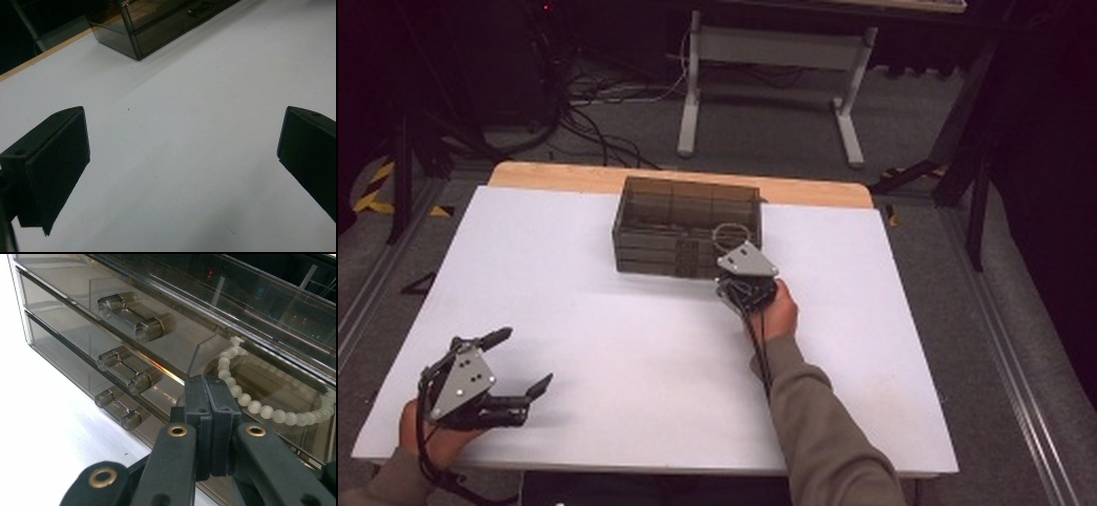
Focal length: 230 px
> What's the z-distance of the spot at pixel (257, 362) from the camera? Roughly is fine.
9 centimetres
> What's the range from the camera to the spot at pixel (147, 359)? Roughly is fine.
12 centimetres
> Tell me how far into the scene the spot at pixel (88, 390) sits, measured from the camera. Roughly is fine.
18 centimetres
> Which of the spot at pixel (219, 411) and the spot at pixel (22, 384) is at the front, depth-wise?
The spot at pixel (219, 411)
